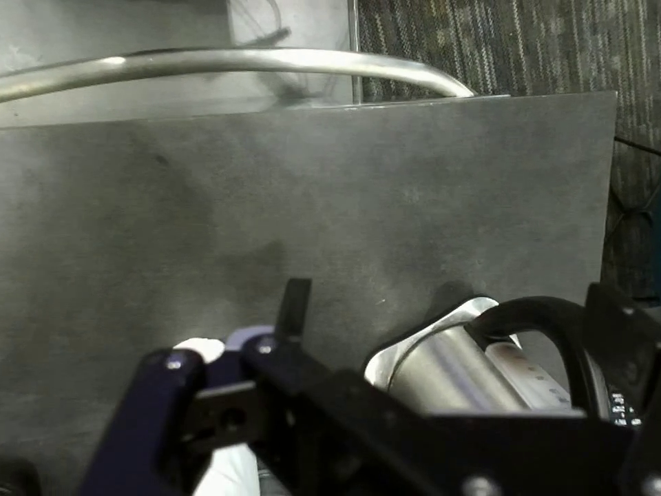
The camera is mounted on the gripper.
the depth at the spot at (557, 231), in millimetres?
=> 517 mm.
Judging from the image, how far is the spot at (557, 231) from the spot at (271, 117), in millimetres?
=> 315 mm.
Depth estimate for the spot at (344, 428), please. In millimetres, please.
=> 83 mm.
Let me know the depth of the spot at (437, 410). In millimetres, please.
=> 439 mm.
